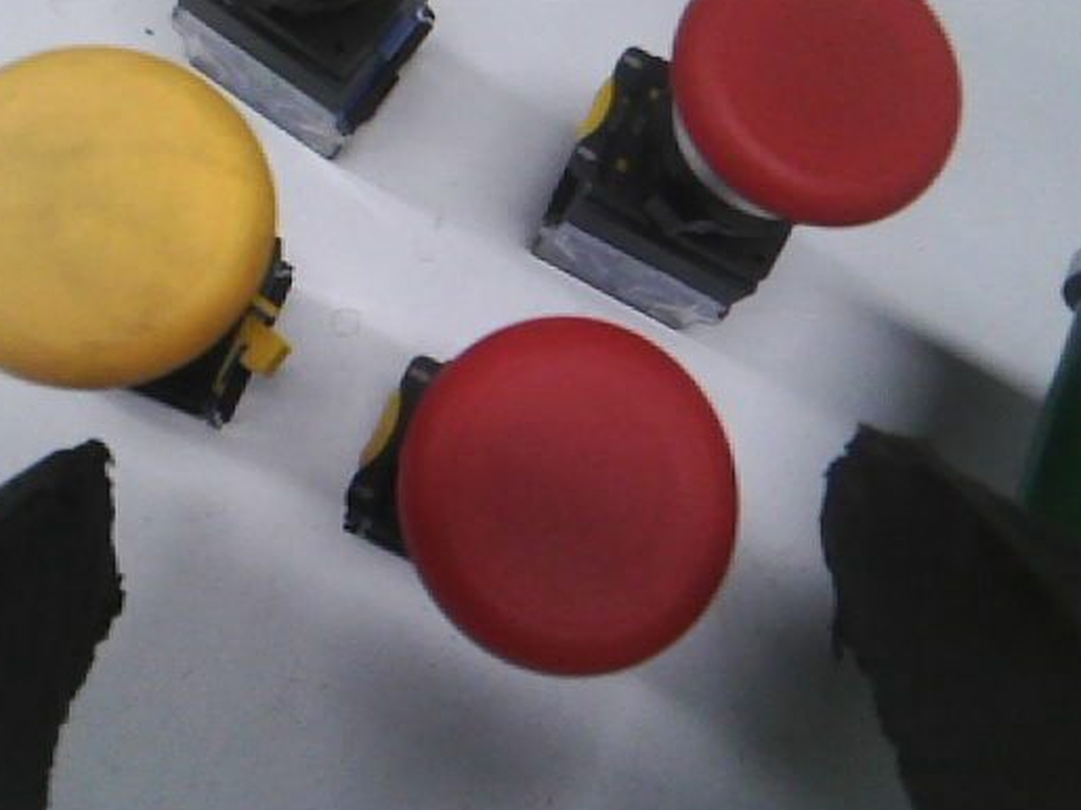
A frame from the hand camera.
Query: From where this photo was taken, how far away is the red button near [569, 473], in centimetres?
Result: I'd say 11.2 cm.
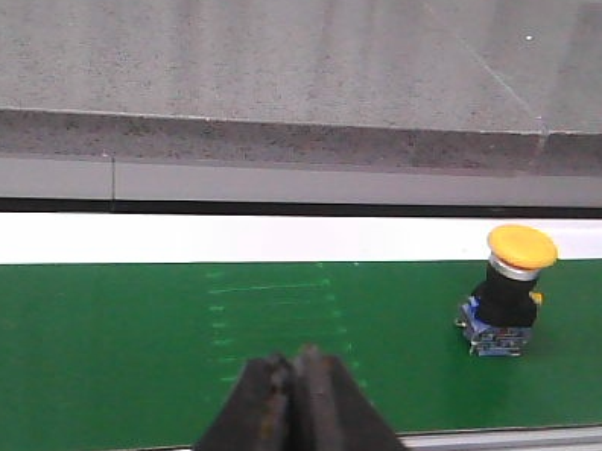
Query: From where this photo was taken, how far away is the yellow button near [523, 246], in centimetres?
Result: I'd say 40.9 cm.
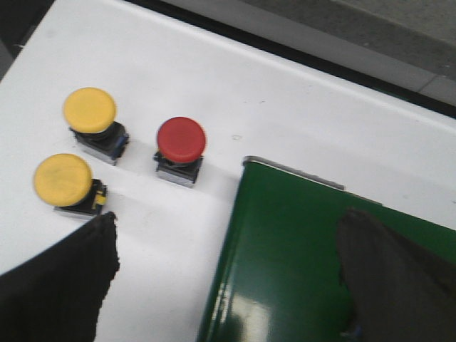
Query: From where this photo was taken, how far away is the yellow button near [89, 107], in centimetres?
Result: I'd say 26.4 cm.
